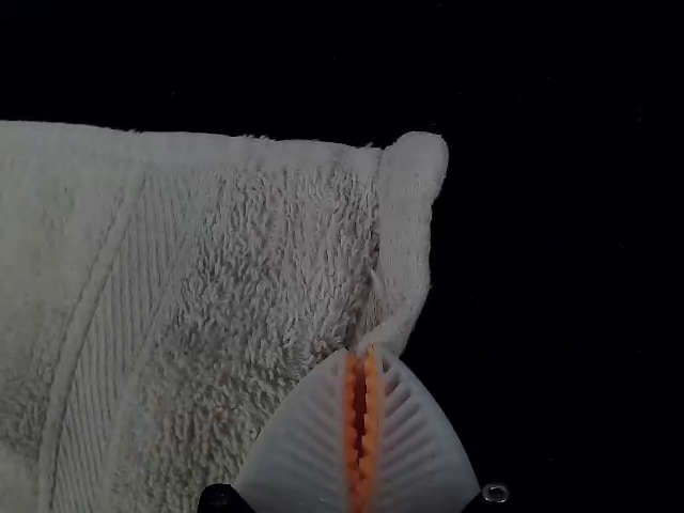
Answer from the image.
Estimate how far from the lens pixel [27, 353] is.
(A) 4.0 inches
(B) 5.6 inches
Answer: B
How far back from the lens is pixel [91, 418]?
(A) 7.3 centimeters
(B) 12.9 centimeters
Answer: B
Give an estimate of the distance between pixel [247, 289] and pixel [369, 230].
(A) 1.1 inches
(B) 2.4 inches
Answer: A
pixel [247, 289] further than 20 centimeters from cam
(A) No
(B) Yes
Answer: A
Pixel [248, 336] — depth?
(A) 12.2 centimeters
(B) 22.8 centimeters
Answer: A
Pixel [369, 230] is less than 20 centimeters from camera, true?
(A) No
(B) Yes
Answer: B
